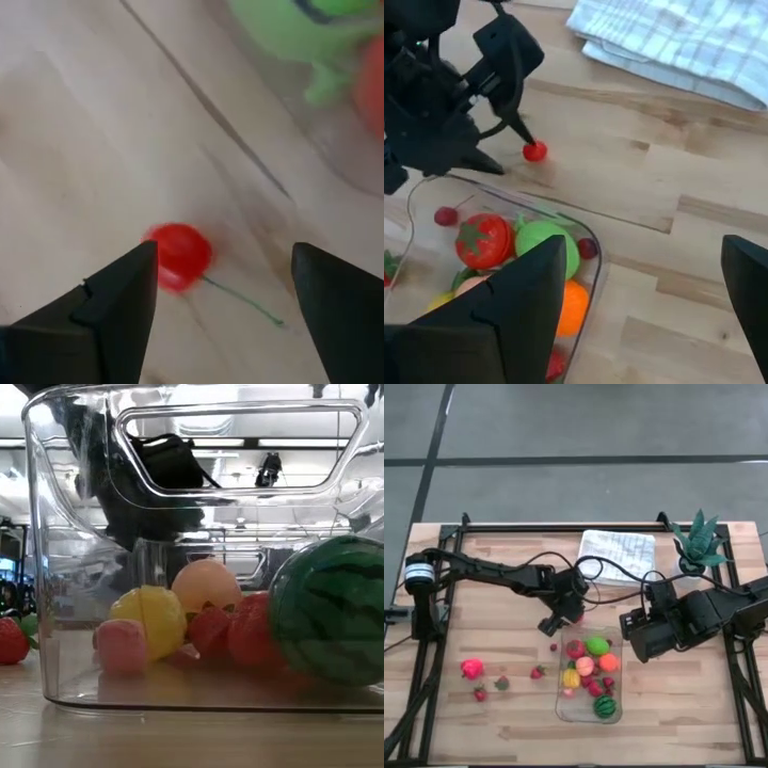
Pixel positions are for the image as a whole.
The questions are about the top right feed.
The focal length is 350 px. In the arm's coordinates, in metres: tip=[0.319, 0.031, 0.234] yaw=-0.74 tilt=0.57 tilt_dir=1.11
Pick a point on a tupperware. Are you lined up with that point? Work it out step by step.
Tupperware: at (494, 240)
Spot straight below the gripper: (673, 253)
Gap right in the picture ≈ -0.162 m
Gap up in the picture ≈ 0.012 m
Picture right, in the arm's axes = (cos(yaw), sin(yaw)) = (cos(-0.74), sin(-0.74)) = (0.738, -0.674)
Picture up, in the arm's axes = (-sin(yaw), cos(yaw)) = (0.674, 0.738)
Move = gap right · picture right + gap up · picture up = -0.162 · (0.738, -0.674) + 0.012 · (0.674, 0.738) = (-0.111, 0.118) m
Target = tip + move = (0.319, 0.031) + (-0.111, 0.118) = (0.208, 0.149) m
Length of the move = √((-0.111)² + 0.118²) = 0.162 m
Lined up (within 0.02 m)? 0.162 ≥ 0.02, so no
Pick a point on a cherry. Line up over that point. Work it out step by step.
Cherry: at (534, 152)
Spot straight below the gripper: (673, 253)
Gap right in the picture ≈ -0.141 m
Gap up in the picture ≈ 0.106 m
Picture right, in the arm's axes = (cos(yaw), sin(yaw)) = (cos(-0.74), sin(-0.74)) = (0.738, -0.674)
Picture up, in the arm's axes = (-sin(yaw), cos(yaw)) = (0.674, 0.738)
Move = gap right · picture right + gap up · picture up = -0.141 · (0.738, -0.674) + 0.106 · (0.674, 0.738) = (-0.033, 0.173) m
Target = tip + move = (0.319, 0.031) + (-0.033, 0.173) = (0.286, 0.204) m
Length of the move = √((-0.033)² + 0.173²) = 0.176 m
Lined up to begin with (within 0.02 m)? 0.176 ≥ 0.02, so no
